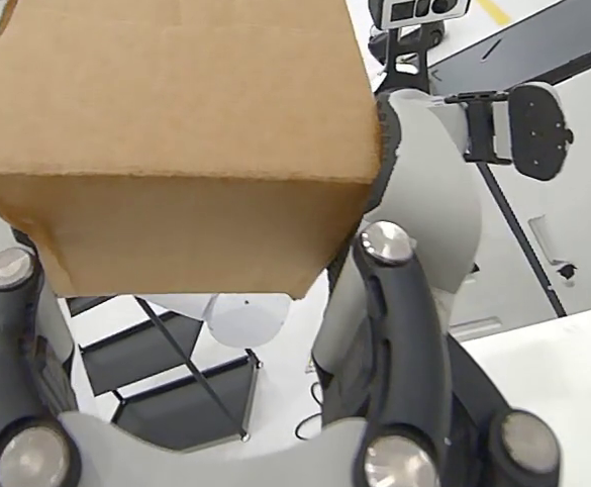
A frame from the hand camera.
1. the depth at the spot at x=410, y=413? Roughly is fine.
I'd say 7 cm.
2. How much farther into the scene does the spot at x=130, y=374 lie than the spot at x=560, y=432? Roughly is fine.
by 125 cm
3. Report the depth value at the spot at x=113, y=187. Roughly is fine.
Looks like 9 cm.
